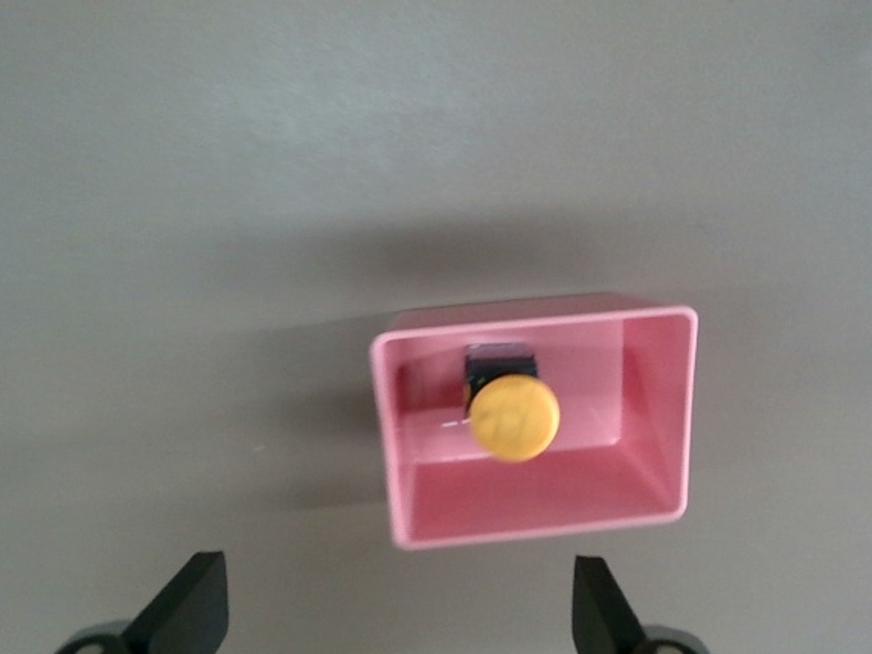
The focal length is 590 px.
Q: Does the ray from the fingers go within 49 millimeters of the pink bin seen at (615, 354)? Answer yes or no.
A: No.
Q: Tell the distance of the fingers tips to the yellow button. Report lengths in millimetres.
A: Roughly 105 millimeters.
Q: How far is the pink bin in front of your fingers, counting only the direction they point? Report lengths in millimetres.
A: Around 176 millimeters to go.
